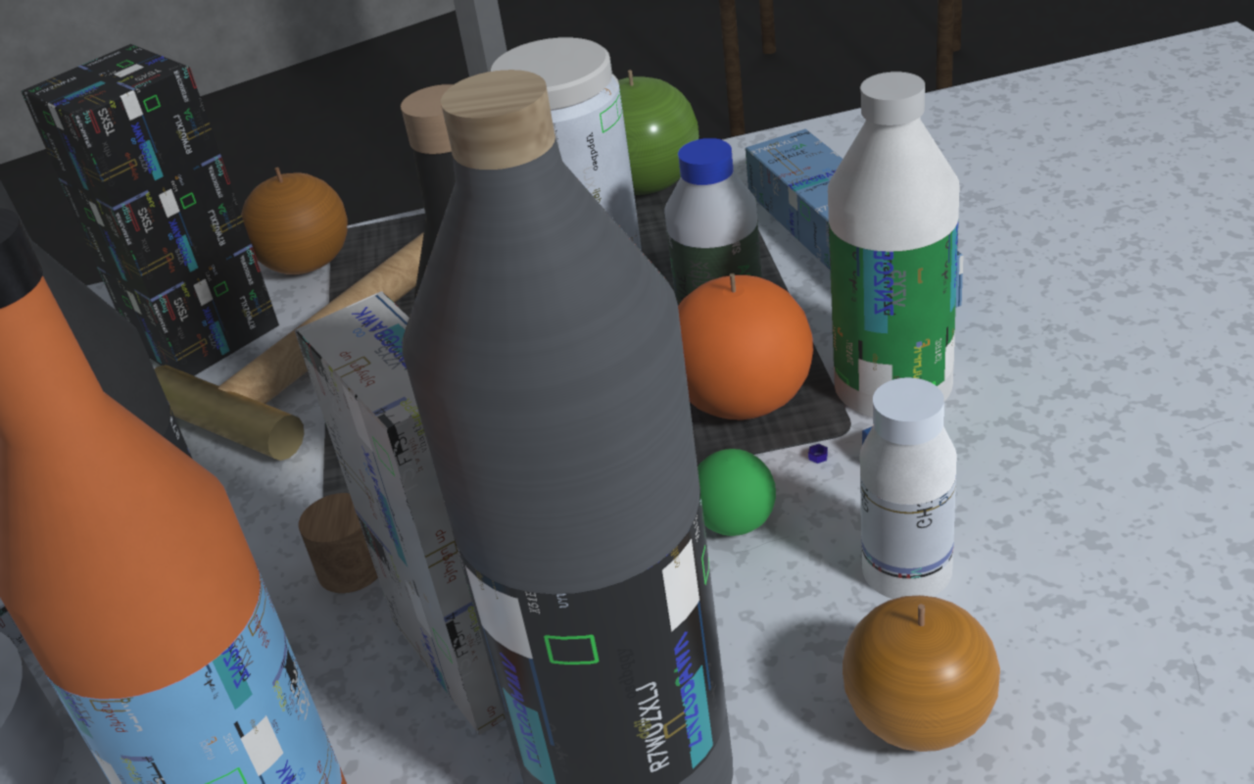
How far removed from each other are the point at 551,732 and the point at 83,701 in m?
0.159

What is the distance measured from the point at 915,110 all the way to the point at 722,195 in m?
0.141

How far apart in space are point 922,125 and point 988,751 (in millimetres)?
292

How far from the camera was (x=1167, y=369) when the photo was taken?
72.4 cm

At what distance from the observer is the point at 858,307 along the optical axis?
0.682 meters

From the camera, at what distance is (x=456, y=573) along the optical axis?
53.2 centimetres

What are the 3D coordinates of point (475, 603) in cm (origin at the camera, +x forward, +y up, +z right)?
(46.8, -7.4, -5.3)

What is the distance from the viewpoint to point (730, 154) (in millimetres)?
735

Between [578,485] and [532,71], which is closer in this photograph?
[578,485]

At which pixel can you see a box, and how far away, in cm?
[155, 204], 77.4 cm

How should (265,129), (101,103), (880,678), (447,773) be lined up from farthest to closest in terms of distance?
(265,129) > (101,103) > (447,773) > (880,678)

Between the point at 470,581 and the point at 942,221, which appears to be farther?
the point at 942,221

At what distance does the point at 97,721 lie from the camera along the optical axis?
43.8 cm

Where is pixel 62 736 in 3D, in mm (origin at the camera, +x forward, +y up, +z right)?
(614, -159, -261)

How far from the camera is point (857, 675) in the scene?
53.3cm

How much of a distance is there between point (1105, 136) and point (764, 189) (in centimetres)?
24.8

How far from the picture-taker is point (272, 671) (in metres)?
0.465

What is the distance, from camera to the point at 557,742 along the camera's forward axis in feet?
1.593
